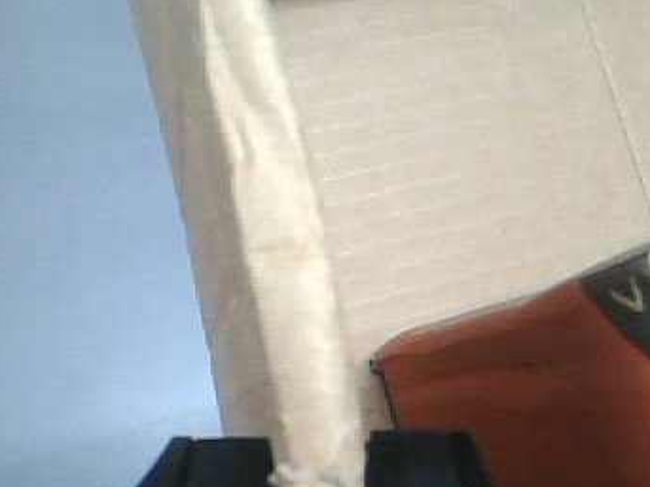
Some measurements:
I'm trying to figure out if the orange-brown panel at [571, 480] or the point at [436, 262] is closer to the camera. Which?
orange-brown panel at [571, 480]
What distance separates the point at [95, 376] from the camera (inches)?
44.4
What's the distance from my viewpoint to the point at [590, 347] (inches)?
7.8
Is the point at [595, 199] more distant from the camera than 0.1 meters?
Yes.
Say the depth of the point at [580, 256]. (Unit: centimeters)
30.4
